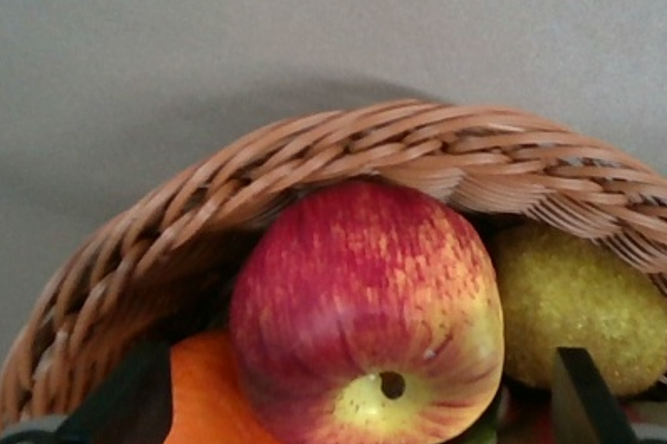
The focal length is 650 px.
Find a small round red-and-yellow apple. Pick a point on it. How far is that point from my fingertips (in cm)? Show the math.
Where the fingertips would meet: pixel (363, 385), depth ~ 16.4 cm
Small round red-and-yellow apple: pixel (367, 317), depth ~ 14.4 cm
Ahead = object depth - fingertip depth = 14.4 - 16.4 = -2.0 cm
Right of the fingertips ~ 0.2 cm
Down from the fingertips ~ -2.3 cm
Total distance = sqrt(ahead**2 + right**2 + down**2) = sqrt((-2.0)**2 + 0.2**2 + (-2.3)**2) = 3.1 cm
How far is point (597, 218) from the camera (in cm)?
19.3
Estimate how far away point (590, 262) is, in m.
0.192
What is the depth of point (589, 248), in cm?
19.6
